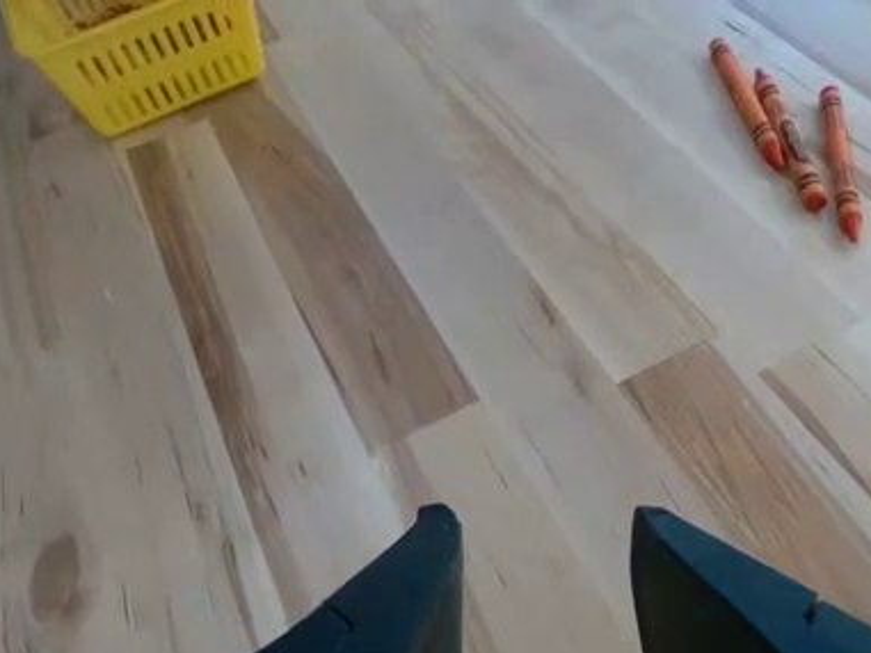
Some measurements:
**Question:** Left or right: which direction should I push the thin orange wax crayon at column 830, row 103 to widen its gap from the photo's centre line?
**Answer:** right

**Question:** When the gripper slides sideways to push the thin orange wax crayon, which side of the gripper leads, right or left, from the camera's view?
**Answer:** right

